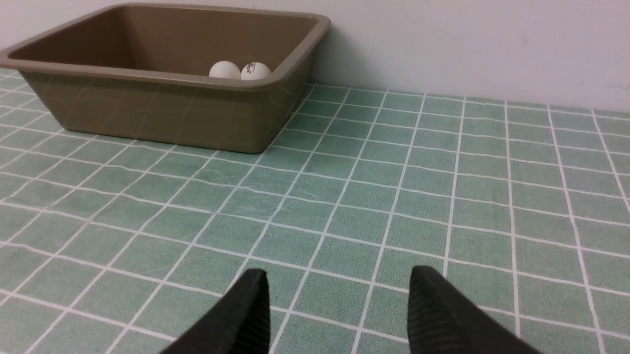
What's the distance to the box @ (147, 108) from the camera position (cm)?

around 44.7 centimeters

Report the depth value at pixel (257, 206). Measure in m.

around 0.396 meters

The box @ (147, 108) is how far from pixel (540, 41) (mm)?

around 441 millimeters

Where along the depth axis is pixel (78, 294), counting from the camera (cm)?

around 31.7 centimeters

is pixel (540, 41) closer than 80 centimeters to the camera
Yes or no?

yes

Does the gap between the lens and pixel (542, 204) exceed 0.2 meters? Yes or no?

yes

